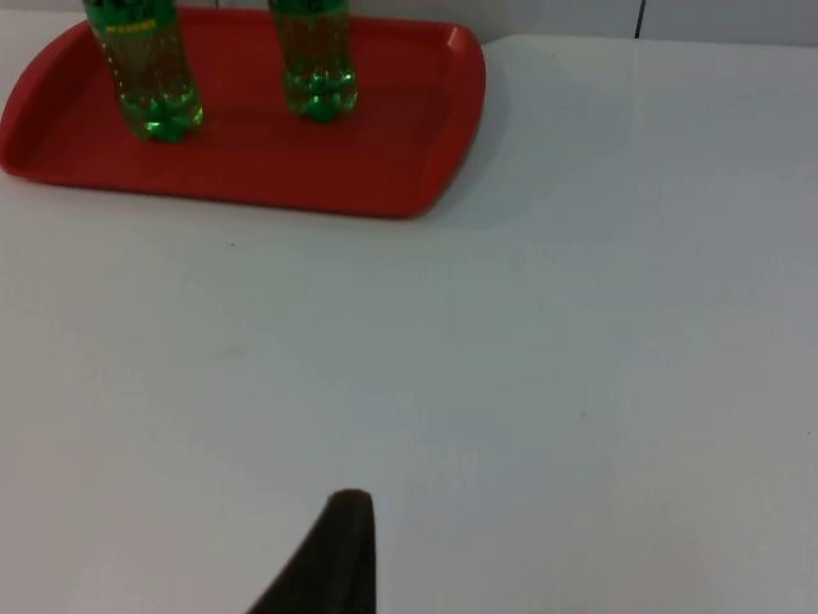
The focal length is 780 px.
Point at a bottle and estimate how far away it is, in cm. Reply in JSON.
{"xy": [137, 32], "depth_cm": 55.9}
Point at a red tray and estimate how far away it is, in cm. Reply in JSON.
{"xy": [381, 163], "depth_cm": 61.2}
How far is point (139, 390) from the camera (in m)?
0.48
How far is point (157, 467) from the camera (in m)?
0.45
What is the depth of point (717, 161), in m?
0.60
